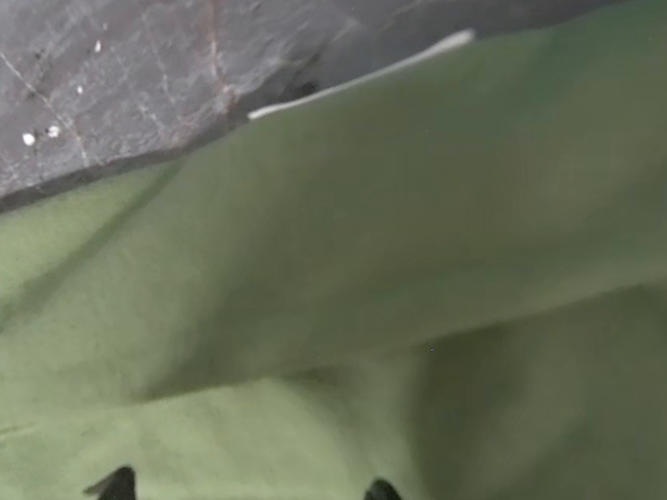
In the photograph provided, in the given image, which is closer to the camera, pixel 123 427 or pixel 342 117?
pixel 342 117

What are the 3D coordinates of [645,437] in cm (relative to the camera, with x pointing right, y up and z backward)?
(5.4, -3.0, -10.6)

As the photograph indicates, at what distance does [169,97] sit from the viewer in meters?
0.110

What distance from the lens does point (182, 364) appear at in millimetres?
118

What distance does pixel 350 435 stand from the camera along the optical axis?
0.117 m

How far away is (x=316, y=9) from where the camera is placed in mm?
102

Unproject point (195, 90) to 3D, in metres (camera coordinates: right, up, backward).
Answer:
(-0.030, 0.032, -0.109)

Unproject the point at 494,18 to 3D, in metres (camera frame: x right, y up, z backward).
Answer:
(0.029, 0.040, -0.099)

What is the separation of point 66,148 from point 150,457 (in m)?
0.072

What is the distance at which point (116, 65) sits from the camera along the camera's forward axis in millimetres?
110

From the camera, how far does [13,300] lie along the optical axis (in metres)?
0.125

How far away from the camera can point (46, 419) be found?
12.6 centimetres

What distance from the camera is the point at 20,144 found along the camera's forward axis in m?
0.118

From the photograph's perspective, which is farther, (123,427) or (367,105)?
(123,427)

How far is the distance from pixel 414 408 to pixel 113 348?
0.068 metres

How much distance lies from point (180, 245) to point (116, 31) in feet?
0.154

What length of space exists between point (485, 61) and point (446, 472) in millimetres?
75

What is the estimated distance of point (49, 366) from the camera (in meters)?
0.123

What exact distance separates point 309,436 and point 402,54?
0.251 ft

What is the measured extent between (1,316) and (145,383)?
43 mm
